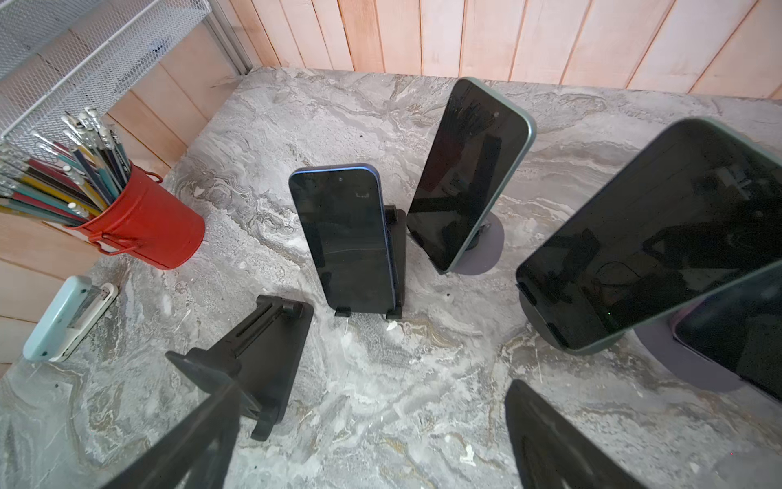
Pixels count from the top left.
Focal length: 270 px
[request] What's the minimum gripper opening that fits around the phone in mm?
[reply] About 72 mm
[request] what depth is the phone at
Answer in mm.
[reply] About 229 mm
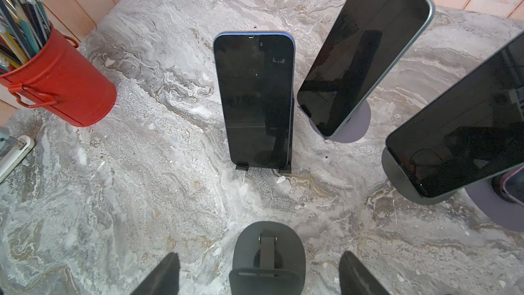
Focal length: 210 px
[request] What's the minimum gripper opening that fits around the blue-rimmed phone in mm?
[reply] About 72 mm
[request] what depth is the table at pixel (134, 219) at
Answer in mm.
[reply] About 278 mm
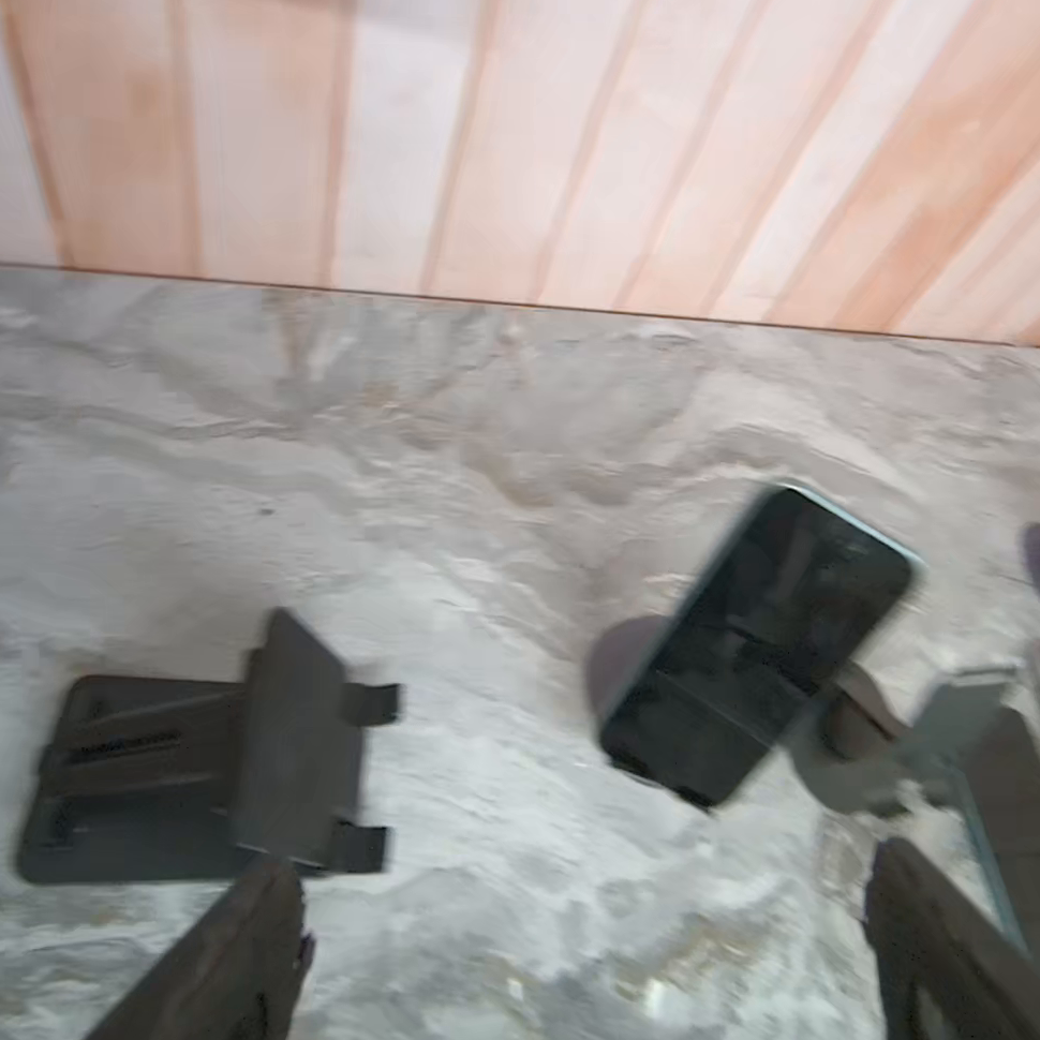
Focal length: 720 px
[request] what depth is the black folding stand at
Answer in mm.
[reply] About 237 mm
